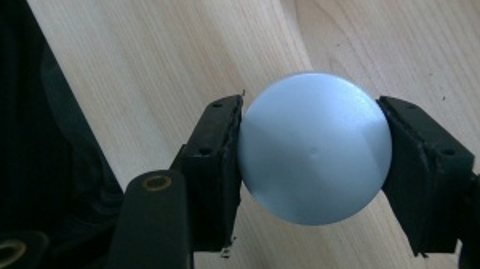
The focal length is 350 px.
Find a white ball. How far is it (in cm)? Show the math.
Position in the image: (314, 144)
Edge pixels: (315, 72), (315, 223)
Size in the image = 223 - 72 = 151 px
True size ≈ 3.8 cm
Depth = focal length * true size / size in the image = 350 * 3.8 / 151 = 8.8 cm
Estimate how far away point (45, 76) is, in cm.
26.3
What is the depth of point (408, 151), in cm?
8.0
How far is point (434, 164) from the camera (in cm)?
7.1
